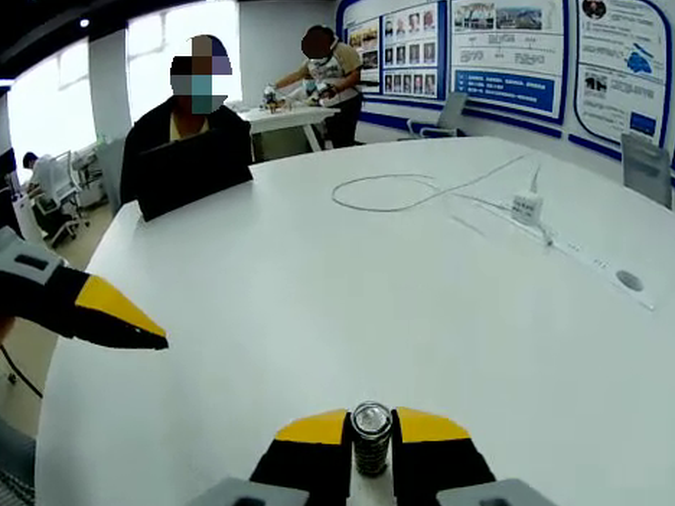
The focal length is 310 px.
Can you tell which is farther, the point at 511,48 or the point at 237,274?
the point at 511,48

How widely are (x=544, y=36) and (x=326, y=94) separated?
1742 mm

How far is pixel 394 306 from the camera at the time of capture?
0.776 feet

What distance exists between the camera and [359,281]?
0.268 m

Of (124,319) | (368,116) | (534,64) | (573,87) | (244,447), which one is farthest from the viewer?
(368,116)

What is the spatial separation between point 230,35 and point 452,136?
3.624 m

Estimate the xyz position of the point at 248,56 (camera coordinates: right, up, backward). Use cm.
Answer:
(-141.0, 293.0, -373.7)

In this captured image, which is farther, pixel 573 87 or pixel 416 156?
pixel 573 87

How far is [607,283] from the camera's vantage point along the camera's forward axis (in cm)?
22.7

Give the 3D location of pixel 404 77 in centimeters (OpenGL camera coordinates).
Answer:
(69.1, 198.2, -293.2)

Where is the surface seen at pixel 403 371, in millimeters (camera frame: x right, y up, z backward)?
(41, -76, -182)

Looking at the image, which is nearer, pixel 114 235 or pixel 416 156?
pixel 114 235

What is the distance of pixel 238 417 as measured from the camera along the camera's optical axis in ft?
0.522

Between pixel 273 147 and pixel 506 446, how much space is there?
302.5cm

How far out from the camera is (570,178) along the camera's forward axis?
0.551 m

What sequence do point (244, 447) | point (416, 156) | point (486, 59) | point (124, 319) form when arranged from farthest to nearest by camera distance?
point (486, 59)
point (416, 156)
point (244, 447)
point (124, 319)

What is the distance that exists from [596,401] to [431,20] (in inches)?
128.30

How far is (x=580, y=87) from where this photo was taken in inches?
50.32

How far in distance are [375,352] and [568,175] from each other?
2.335ft

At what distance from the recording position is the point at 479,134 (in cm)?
229.8

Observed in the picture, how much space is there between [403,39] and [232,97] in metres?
2.597

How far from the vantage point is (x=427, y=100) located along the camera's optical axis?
108.23 inches

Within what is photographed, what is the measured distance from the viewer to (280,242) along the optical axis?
0.342 meters
